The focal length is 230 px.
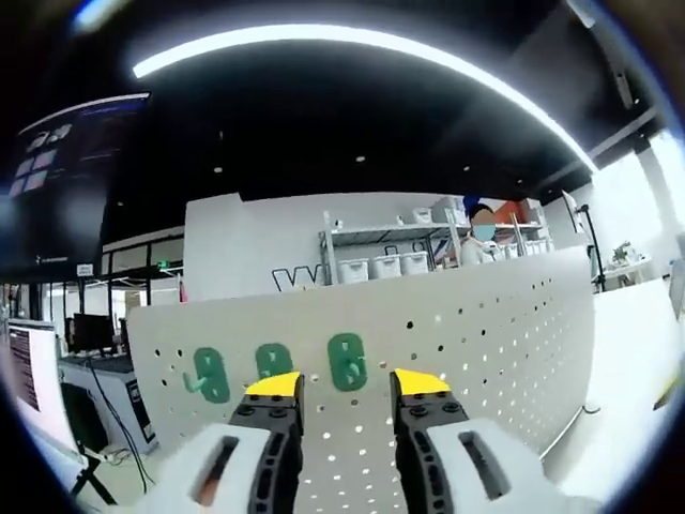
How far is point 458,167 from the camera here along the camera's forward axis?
108.82 inches

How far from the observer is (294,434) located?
0.208ft

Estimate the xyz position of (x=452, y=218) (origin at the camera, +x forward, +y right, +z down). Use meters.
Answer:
(2.427, 1.269, -0.556)

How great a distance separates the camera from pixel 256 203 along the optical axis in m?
2.713

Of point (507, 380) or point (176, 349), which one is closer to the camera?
point (176, 349)

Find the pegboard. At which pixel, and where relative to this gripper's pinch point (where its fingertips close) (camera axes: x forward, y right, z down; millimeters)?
[482,343], offset (50, 130, 21)

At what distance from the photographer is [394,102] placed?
175.1 centimetres

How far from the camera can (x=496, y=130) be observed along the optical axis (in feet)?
6.696

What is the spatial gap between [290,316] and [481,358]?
0.174 m

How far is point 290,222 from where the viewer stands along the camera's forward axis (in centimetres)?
276.0

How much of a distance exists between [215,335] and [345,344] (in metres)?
0.096

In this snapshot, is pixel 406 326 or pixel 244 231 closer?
pixel 406 326

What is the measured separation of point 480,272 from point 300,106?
7.120 feet

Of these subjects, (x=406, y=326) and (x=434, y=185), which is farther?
(x=434, y=185)

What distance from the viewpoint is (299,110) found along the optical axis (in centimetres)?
172.8

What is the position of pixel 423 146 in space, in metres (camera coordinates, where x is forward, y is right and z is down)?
(2.366, 0.956, -1.460)

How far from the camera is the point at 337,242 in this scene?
8.325 ft

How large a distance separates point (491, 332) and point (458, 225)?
2.708m
